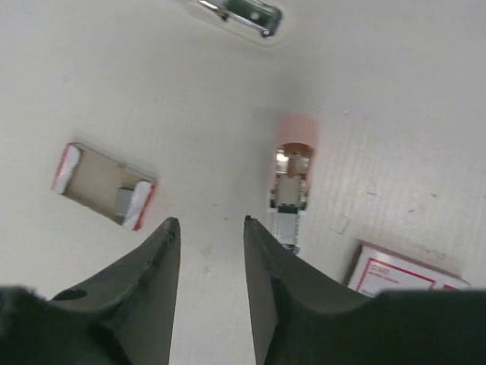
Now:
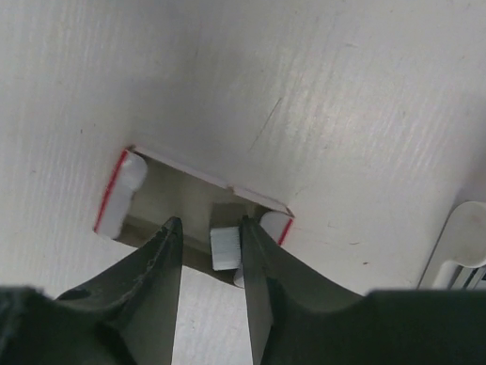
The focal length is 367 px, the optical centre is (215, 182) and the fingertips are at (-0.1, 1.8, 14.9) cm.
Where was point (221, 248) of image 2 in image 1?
[120, 203]
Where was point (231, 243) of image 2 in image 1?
[126, 199]
